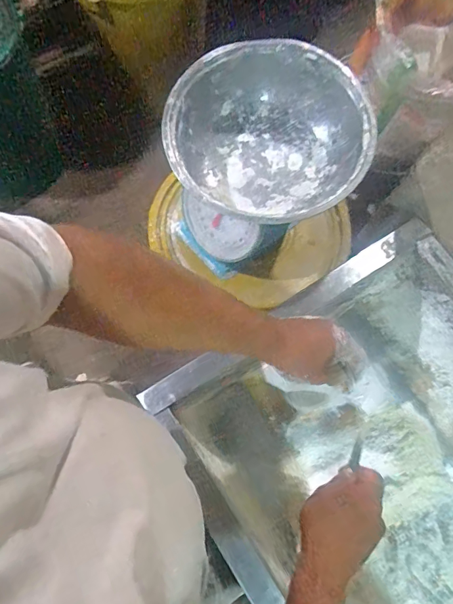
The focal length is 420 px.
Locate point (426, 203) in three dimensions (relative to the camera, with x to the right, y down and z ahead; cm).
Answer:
(31.7, -15.6, 66.5)

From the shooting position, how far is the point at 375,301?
831 millimetres

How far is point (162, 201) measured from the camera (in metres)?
0.921

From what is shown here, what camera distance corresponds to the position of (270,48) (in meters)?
0.636

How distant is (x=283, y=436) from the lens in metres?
0.846

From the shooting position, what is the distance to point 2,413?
20.7 cm

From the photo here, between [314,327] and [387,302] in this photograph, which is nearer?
[314,327]

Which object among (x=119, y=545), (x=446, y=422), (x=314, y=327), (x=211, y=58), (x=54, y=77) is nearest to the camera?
(x=119, y=545)

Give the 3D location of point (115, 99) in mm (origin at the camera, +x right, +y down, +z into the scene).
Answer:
(-400, -732, 1515)

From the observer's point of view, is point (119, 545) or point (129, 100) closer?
point (119, 545)

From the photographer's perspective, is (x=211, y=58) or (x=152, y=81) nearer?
(x=211, y=58)

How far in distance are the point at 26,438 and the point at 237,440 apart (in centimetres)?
60.5

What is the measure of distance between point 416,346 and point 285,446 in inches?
12.59

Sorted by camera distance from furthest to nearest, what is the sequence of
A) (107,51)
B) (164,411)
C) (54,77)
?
(54,77), (107,51), (164,411)

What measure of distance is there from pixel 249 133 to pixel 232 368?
39.4cm

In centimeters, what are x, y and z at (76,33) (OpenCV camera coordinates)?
(-47.1, -84.3, 131.8)

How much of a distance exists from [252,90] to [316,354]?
470mm

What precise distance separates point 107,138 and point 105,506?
1.622m

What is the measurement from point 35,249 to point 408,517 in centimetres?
84.2

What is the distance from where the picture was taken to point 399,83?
839 mm

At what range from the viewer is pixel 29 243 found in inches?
11.09

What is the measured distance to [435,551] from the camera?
0.797 metres

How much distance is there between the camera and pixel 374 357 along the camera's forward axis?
875 mm
